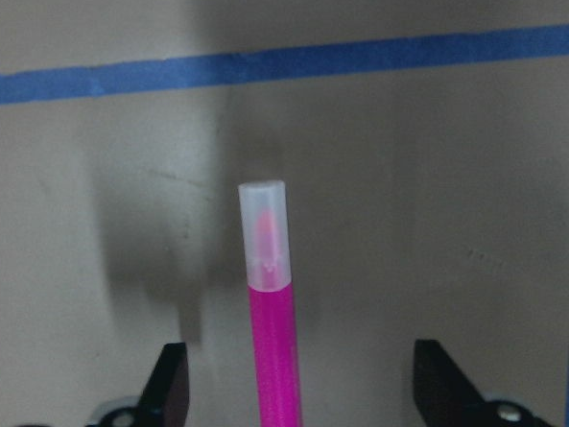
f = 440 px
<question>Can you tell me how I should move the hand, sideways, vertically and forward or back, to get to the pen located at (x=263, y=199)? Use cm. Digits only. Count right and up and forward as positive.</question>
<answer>-1.3, 5.8, -0.1</answer>
